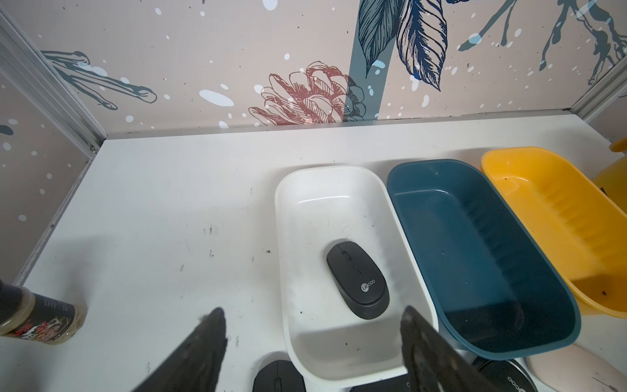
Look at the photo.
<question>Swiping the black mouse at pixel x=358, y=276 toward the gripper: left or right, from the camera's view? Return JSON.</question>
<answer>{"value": "left"}</answer>
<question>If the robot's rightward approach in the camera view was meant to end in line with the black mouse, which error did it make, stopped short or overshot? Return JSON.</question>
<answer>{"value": "stopped short"}</answer>
